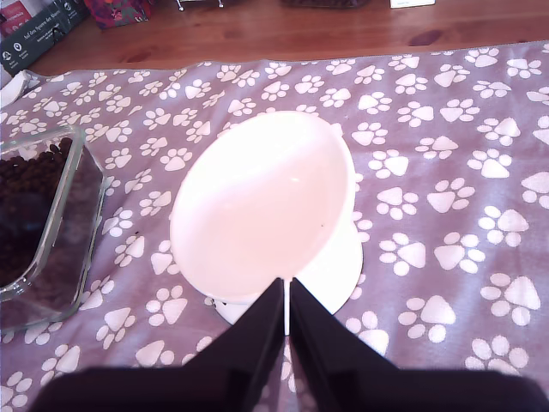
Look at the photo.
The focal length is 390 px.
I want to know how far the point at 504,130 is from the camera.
about 32.4 cm
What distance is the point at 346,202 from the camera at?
about 21.0 cm
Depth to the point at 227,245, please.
about 26.1 cm
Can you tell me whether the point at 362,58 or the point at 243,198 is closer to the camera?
the point at 243,198
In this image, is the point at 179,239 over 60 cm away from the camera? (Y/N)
N
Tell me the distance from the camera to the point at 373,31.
about 47.9 cm
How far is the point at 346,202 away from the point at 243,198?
about 9.3 cm
